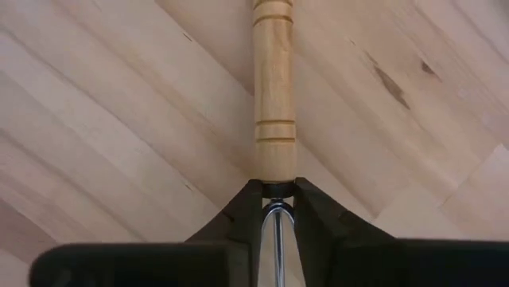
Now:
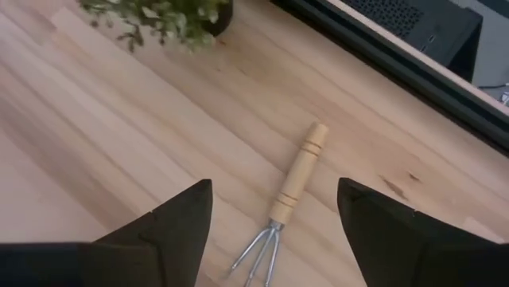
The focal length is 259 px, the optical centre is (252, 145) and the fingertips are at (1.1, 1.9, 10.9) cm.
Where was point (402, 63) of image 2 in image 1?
out of view
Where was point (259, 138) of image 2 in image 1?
out of view
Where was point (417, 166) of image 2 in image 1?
[437, 48]
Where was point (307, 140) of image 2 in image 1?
out of view
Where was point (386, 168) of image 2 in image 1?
[384, 48]
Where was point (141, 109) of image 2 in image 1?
out of view
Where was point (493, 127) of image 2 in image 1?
out of view
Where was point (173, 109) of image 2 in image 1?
out of view
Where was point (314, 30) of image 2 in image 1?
out of view
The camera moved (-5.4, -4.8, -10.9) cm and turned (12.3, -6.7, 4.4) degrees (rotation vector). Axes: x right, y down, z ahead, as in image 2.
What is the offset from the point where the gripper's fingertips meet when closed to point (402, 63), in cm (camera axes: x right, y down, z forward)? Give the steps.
Match in image 1: out of view, so can't triangulate
Depth ≈ 23.2 cm
Right of the camera ≈ 13.7 cm
Down from the camera ≈ -7.4 cm
Offset = (right, down, depth) - fingertips = (13.7, -7.4, 23.2) - (1.1, 1.9, 10.9) = (12.6, -9.3, 12.3) cm
If I closed now, would that point be between the fingertips? no
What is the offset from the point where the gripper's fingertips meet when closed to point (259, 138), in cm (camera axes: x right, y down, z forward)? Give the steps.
Match in image 1: out of view, so can't triangulate
Depth ≈ 24.9 cm
Right of the camera = (x - centre x) · depth / focal length = (259 - 252) · 24.9 / 259 = 0.7 cm
Down from the camera = (y - centre y) · depth / focal length = (138 - 145) · 24.9 / 259 = -0.7 cm
Offset = (right, down, depth) - fingertips = (0.7, -0.7, 24.9) - (1.1, 1.9, 10.9) = (-0.4, -2.6, 14.0) cm
If I closed now, would that point be between the fingertips? no
